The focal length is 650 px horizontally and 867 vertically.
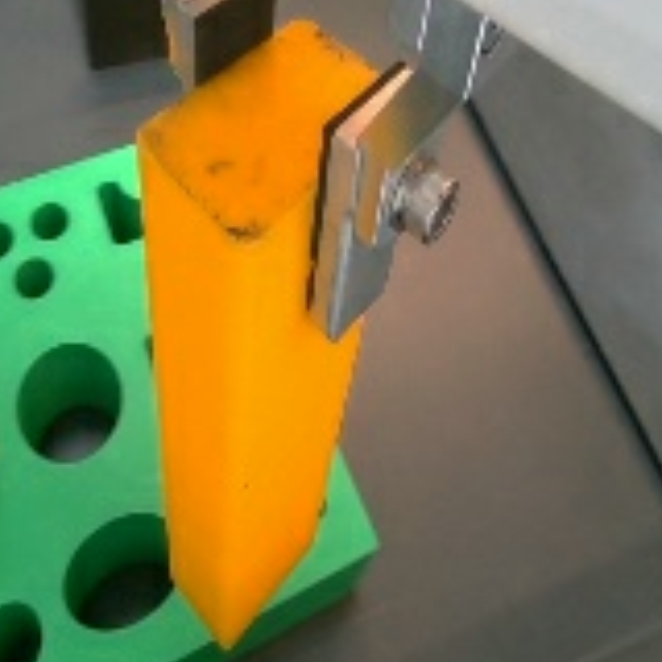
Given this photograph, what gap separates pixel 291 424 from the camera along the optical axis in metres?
0.17

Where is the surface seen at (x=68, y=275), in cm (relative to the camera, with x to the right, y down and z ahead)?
(-14.4, -2.3, 34.2)

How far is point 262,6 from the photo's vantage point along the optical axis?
14.0 centimetres

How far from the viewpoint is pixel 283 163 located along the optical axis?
125mm

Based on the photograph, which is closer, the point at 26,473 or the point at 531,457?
the point at 26,473

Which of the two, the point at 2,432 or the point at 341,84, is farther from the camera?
the point at 2,432

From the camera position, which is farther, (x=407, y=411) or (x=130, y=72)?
(x=130, y=72)

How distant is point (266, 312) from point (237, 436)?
0.102ft

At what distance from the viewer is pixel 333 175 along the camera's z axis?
11.6 centimetres

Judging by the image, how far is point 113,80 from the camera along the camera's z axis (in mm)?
486

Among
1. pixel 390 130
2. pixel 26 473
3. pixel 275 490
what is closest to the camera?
pixel 390 130

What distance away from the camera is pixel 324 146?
0.12 m

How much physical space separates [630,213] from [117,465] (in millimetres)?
355

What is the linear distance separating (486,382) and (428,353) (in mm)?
39

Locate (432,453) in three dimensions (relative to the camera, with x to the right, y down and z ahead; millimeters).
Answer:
(59, 55, 398)

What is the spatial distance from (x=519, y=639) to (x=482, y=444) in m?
0.09

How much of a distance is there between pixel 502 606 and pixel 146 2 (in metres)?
0.39

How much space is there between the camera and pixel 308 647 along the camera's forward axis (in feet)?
1.09

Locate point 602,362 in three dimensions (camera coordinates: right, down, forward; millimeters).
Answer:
(177, 16, 455)

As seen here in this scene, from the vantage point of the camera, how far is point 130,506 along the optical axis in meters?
0.29

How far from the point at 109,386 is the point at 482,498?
0.721ft

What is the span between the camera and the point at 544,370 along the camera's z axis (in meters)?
0.44

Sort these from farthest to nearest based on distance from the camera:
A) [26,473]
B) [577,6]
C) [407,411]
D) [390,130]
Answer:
[407,411] → [26,473] → [390,130] → [577,6]
